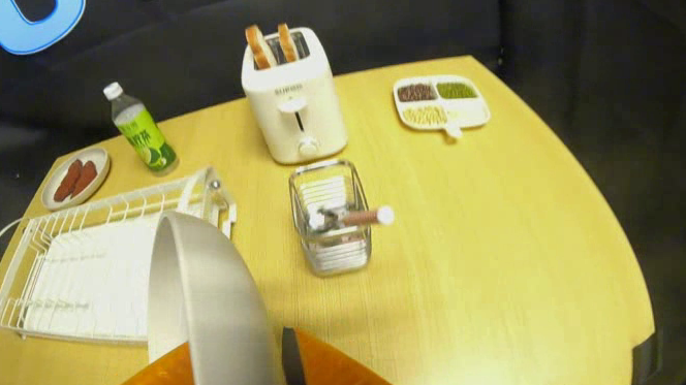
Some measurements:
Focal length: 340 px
- I'd like the distance from the camera to the desk near column 498, row 268.
- 13 inches
- I'd like the distance from the camera to the spoon near column 359, row 217.
- 12 inches
- I'd like the distance from the camera to pixel column 136, row 359.
- 12 inches
